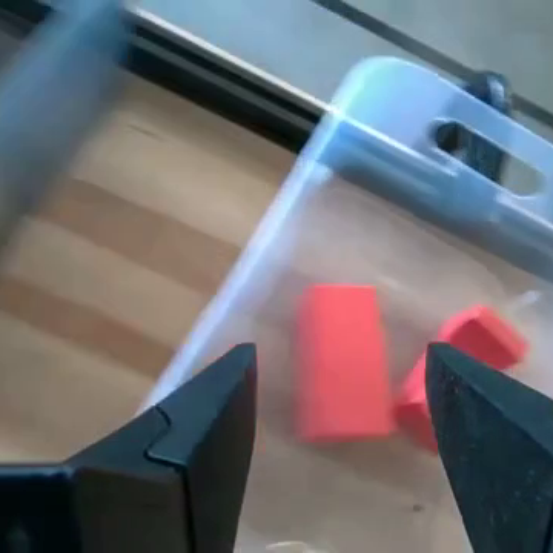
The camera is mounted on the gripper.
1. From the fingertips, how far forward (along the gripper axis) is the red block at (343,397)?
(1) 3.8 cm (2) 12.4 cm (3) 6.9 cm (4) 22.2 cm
(3)
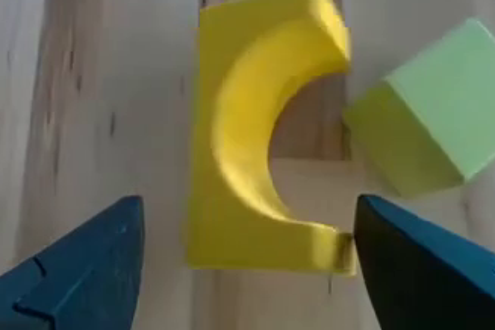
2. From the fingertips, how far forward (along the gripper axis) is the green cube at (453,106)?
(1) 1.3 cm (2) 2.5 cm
(1)
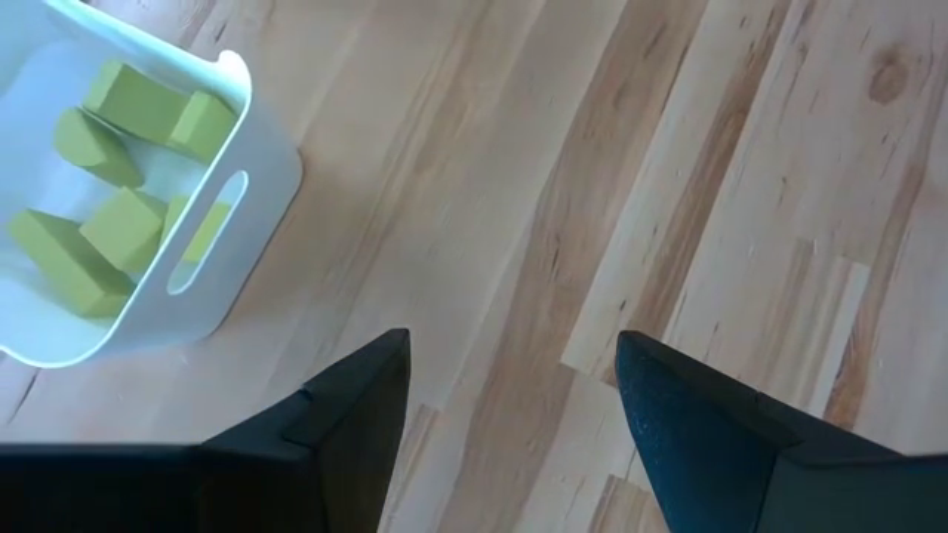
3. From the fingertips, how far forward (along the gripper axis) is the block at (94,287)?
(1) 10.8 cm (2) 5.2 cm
(1)
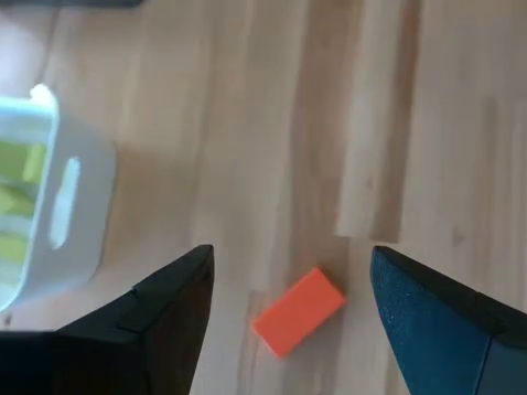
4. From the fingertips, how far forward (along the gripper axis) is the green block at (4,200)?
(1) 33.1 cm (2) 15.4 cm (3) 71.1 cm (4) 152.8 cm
(2)
